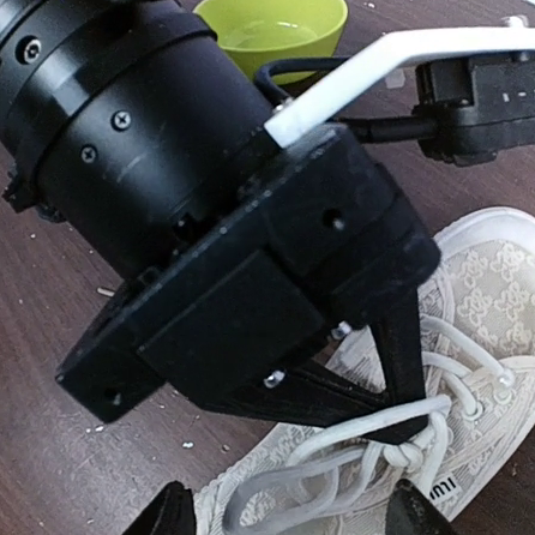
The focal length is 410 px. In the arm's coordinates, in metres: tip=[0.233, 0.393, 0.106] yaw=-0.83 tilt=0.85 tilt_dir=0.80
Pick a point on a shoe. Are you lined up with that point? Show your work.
Shoe: pixel (298, 508)
Going straight down, the gripper lands at: (295, 493)
Gap right in the image ≈ 0.001 m
Gap up in the image ≈ -0.005 m
Image right, in the arm's axes = (cos(yaw), sin(yaw)) = (cos(-0.83), sin(-0.83)) = (0.675, -0.738)
Image up, in the arm's axes = (-sin(yaw), cos(yaw)) = (0.738, 0.675)
Move = gap right × image right + gap up × image up = 0.001 × (0.675, -0.738) + (-0.005) × (0.738, 0.675) = (-0.003, -0.004) m
Goal = tip + move = (0.233, 0.393) + (-0.003, -0.004) = (0.230, 0.389) m
Length of the move = √((-0.003)² + (-0.004)²) = 0.005 m
Lined up (within 0.02 m)? 0.005 < 0.02, so yes
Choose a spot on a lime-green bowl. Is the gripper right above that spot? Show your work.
Lime-green bowl: pixel (260, 31)
Going straight down, the gripper lands at: (295, 493)
Gap right in the image ≈ -0.020 m
Gap up in the image ≈ 0.315 m
Image right, in the arm's axes = (cos(yaw), sin(yaw)) = (cos(-0.83), sin(-0.83)) = (0.675, -0.738)
Image up, in the arm's axes = (-sin(yaw), cos(yaw)) = (0.738, 0.675)
Move = gap right × image right + gap up × image up = -0.020 × (0.675, -0.738) + 0.315 × (0.738, 0.675) = (0.219, 0.227) m
Goal = tip + move = (0.233, 0.393) + (0.219, 0.227) = (0.452, 0.620) m
Length of the move = √(0.219² + 0.227²) = 0.315 m
Lined up (within 0.02 m)? 0.315 ≥ 0.02, so no
